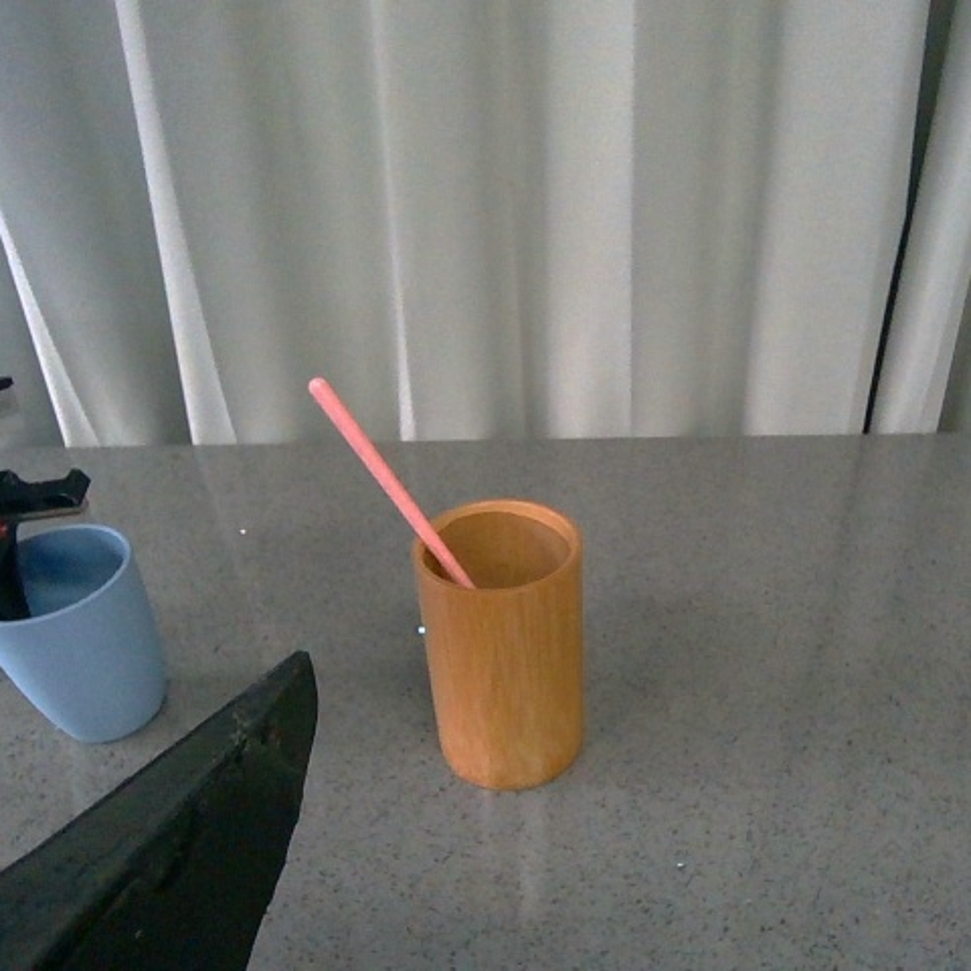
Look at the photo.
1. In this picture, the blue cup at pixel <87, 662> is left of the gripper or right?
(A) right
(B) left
(B)
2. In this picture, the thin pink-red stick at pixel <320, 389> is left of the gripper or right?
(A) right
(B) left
(B)
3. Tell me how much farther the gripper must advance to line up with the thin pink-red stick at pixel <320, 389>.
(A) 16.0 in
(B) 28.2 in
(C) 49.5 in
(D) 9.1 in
(D)
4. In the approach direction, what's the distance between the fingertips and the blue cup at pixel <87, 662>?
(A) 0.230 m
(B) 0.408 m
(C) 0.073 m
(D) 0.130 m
(A)
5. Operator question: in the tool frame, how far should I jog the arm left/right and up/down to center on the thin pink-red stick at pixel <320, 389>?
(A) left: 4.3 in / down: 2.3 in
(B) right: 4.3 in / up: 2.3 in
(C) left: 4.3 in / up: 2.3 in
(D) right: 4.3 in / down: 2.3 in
(A)
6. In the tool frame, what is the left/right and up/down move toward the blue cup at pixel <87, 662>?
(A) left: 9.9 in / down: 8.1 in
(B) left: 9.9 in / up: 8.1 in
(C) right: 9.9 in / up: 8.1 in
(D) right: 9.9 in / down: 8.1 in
(A)
